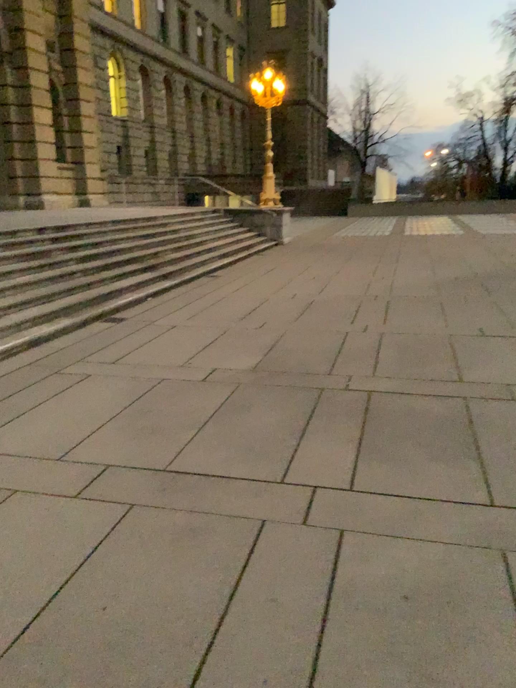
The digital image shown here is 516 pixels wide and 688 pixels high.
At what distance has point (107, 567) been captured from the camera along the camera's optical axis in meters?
2.60

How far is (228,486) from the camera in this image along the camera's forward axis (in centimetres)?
331

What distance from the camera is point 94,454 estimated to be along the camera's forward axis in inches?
148

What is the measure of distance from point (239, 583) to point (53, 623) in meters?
0.76

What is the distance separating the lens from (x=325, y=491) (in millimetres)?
3227

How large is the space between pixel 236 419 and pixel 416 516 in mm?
1702

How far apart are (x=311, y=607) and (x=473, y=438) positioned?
1.99m

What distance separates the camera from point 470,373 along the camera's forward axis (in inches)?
196

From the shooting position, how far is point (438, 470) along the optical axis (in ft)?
11.2

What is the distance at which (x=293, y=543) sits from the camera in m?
2.76

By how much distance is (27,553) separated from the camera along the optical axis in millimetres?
2721

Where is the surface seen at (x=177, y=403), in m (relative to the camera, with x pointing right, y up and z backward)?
(-0.65, -0.54, -4.66)

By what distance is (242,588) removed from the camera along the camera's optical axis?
2445 mm

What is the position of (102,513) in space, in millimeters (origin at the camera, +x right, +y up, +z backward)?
(-822, -940, -3037)

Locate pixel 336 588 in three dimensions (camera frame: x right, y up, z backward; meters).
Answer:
(0.34, -1.07, -2.43)

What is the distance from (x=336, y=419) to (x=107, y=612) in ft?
7.61

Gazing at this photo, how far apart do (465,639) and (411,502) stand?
975mm
